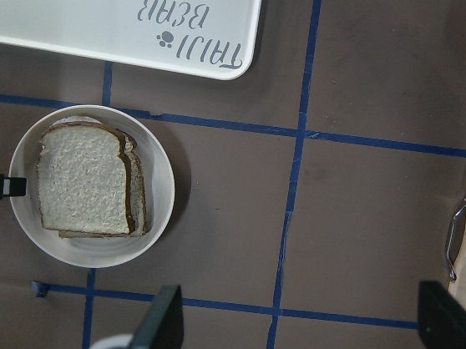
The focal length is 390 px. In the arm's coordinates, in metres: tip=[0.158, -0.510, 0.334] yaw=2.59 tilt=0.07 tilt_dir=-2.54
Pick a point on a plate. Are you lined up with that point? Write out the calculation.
Plate: at (86, 252)
Where the gripper would land: (272, 185)
Error right in the picture ≈ -0.234 m
Error up in the picture ≈ -0.078 m
Picture right, in the arm's axes = (cos(yaw), sin(yaw)) = (cos(2.59), sin(2.59)) = (-0.852, 0.524)
Picture up, in the arm's axes = (-sin(yaw), cos(yaw)) = (-0.524, -0.852)
Move = error right × picture right + error up × picture up = -0.234 × (-0.852, 0.524) + (-0.078) × (-0.524, -0.852) = (0.240, -0.056) m
Goal = tip + move = (0.158, -0.510) + (0.240, -0.056) = (0.398, -0.566) m
Distance to move = √(0.240² + (-0.056)²) = 0.246 m
Lined up (within 0.02 m)? 0.246 ≥ 0.02, so no
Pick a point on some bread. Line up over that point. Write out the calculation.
Bread: at (84, 164)
Where the gripper would land: (272, 185)
Error right in the picture ≈ -0.213 m
Error up in the picture ≈ 0.035 m
Picture right, in the arm's axes = (cos(yaw), sin(yaw)) = (cos(2.59), sin(2.59)) = (-0.852, 0.524)
Picture up, in the arm's axes = (-sin(yaw), cos(yaw)) = (-0.524, -0.852)
Move = error right × picture right + error up × picture up = -0.213 × (-0.852, 0.524) + 0.035 × (-0.524, -0.852) = (0.163, -0.141) m
Goal = tip + move = (0.158, -0.510) + (0.163, -0.141) = (0.321, -0.651) m
Distance to move = √(0.163² + (-0.141)²) = 0.216 m
Already lined up (within 0.02 m)? 0.216 ≥ 0.02, so no
